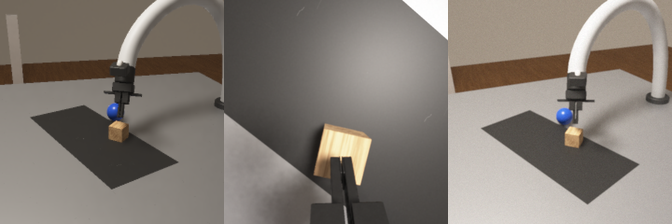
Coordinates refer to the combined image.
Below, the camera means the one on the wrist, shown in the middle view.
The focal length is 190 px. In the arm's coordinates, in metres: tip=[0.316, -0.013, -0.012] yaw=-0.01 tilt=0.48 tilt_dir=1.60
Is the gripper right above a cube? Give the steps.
Cube: at (342, 147)
Where the gripper would land: (338, 155)
Gap right in the picture ≈ 0.003 m
Gap up in the picture ≈ 0.007 m
Picture right, in the arm's axes = (cos(yaw), sin(yaw)) = (cos(-0.01), sin(-0.01)) = (1.000, -0.010)
Picture up, in the arm's axes = (-sin(yaw), cos(yaw)) = (0.010, 1.000)
Move = gap right · picture right + gap up · picture up = 0.003 · (1.000, -0.010) + 0.007 · (0.010, 1.000) = (0.003, 0.007) m
New position = tip + move = (0.316, -0.013) + (0.003, 0.007) = (0.319, -0.006) m
Distance to move = √(0.003² + 0.007²) = 0.008 m
Lined up (within 0.02 m)? 0.008 < 0.02, so yes
